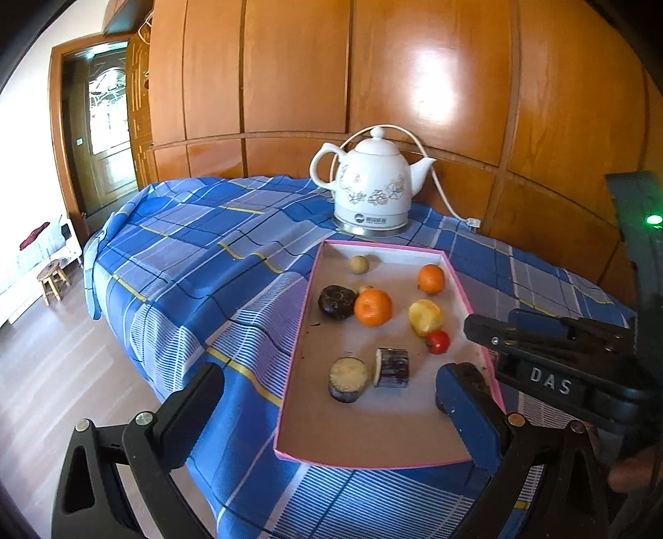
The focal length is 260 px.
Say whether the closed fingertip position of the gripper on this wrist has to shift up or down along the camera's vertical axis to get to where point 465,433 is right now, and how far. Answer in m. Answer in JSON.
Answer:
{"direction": "down", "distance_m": 0.020}

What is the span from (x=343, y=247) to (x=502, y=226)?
41.9 centimetres

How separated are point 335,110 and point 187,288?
55.1 cm

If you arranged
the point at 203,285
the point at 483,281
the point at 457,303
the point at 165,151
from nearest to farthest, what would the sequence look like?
the point at 457,303 < the point at 203,285 < the point at 483,281 < the point at 165,151

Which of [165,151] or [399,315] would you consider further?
[165,151]

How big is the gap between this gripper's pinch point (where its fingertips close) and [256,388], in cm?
11.9

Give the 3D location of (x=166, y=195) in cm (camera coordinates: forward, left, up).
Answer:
(64.8, 51.9, 29.8)

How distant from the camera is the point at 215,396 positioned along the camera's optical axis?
0.093m

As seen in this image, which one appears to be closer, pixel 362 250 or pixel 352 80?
pixel 362 250

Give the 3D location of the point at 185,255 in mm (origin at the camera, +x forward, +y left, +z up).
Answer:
(403, 260, 61)

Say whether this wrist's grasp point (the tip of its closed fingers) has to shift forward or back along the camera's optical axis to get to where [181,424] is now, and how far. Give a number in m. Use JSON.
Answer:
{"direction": "back", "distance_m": 0.063}

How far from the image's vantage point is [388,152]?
39.5 cm

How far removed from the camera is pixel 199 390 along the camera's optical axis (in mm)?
83

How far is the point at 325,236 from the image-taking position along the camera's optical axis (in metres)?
0.444

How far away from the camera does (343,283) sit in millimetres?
341

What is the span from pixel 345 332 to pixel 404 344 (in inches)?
2.60

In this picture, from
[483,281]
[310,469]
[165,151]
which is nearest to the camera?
[310,469]

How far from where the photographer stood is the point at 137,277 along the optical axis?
0.350m

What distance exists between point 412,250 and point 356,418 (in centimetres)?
26.1

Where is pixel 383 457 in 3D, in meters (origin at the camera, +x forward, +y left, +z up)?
(0.170, -0.043, -0.135)

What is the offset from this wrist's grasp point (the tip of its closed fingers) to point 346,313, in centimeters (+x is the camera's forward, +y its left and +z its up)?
(14.9, -1.8, 0.9)

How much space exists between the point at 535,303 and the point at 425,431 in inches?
12.54

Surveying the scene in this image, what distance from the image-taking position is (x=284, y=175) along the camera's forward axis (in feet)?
2.397

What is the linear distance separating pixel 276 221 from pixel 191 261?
17.8cm

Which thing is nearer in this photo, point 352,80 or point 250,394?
point 250,394

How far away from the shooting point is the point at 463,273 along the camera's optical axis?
14.78 inches

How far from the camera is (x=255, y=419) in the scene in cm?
19.5
